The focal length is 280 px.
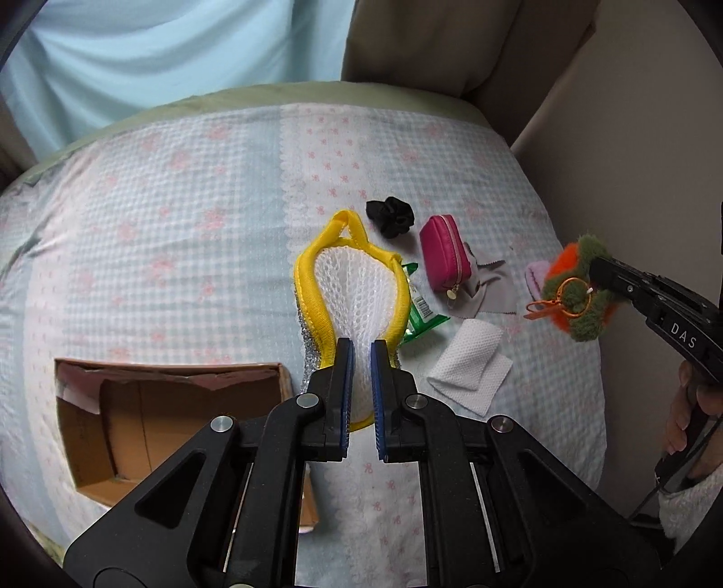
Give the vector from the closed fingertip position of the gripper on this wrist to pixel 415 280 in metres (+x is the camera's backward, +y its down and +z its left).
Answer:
(-0.263, -0.032, -0.077)

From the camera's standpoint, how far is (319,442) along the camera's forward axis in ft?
0.217

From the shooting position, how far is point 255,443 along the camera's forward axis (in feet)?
0.210

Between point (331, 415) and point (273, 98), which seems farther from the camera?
point (273, 98)

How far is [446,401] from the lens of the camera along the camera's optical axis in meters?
0.337

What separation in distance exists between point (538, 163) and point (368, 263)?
0.800 meters

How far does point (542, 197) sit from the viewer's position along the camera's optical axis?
2.189 feet

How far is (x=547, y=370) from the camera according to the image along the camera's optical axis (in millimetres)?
374

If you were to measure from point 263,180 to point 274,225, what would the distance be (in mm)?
90

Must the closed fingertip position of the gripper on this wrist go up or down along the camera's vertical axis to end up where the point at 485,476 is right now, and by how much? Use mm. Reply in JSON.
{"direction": "down", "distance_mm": 20}

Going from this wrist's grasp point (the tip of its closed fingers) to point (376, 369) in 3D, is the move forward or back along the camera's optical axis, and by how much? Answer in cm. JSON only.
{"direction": "back", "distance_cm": 3.5}

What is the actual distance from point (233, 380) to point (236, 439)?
0.240 metres

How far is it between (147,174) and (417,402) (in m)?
0.557

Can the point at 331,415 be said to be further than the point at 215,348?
No

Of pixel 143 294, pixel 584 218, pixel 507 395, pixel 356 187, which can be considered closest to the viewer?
pixel 143 294

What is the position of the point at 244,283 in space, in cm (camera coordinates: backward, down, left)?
(-34.7, 0.6, 15.6)

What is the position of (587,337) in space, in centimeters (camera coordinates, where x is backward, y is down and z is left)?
(-15.4, 4.4, -16.9)

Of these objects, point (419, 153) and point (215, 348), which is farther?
point (419, 153)

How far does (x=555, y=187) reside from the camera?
61.1cm

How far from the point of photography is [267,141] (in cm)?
43.3

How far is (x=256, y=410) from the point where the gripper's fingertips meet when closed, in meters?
0.237

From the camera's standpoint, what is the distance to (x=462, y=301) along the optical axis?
15.28 inches

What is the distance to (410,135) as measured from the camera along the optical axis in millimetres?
501

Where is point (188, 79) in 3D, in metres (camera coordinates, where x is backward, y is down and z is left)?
(-0.555, -0.604, 0.526)

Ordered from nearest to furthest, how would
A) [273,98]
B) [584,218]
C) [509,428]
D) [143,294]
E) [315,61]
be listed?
[509,428]
[143,294]
[273,98]
[584,218]
[315,61]

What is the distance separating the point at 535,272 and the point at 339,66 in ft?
2.550

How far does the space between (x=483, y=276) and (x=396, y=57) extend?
1.799 ft
